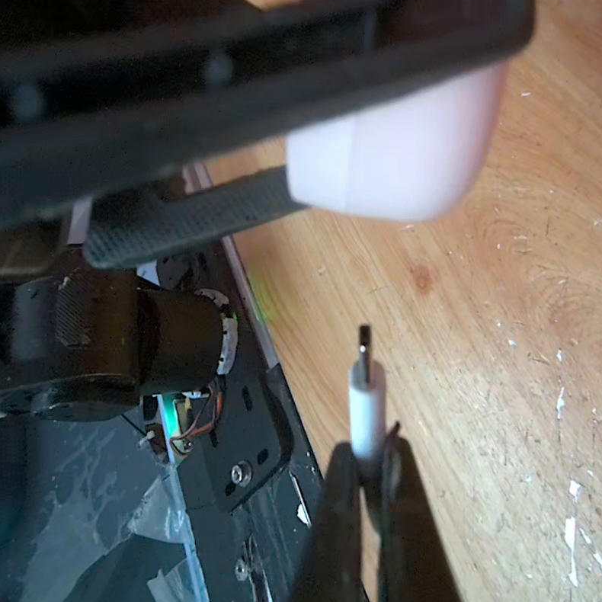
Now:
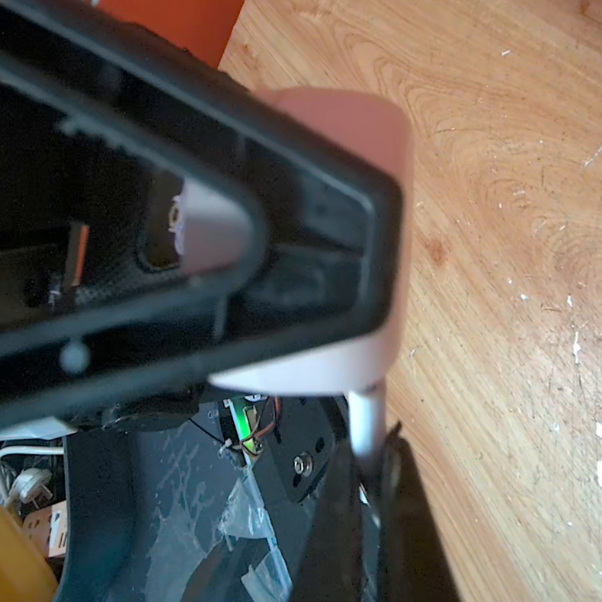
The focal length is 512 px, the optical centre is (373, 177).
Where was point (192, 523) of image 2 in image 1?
[94, 514]
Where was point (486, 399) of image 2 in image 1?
[456, 438]
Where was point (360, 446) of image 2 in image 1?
on the gripper
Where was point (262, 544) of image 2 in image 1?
[177, 549]
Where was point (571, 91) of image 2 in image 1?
[590, 148]
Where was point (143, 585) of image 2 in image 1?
[23, 574]
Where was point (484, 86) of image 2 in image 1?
[497, 122]
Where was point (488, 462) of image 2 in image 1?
[449, 501]
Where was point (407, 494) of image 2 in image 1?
on the gripper
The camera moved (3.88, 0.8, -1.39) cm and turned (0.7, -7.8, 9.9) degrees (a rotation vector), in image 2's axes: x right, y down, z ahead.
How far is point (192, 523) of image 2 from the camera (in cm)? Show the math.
In image 1: (94, 514)
Lens distortion: small, but non-square pixels can throw off triangulation
Estimated depth ≈ 46.2 cm
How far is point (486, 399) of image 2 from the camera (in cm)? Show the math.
In image 1: (456, 438)
Lens distortion: small, but non-square pixels can throw off triangulation
Estimated depth ≈ 25.8 cm
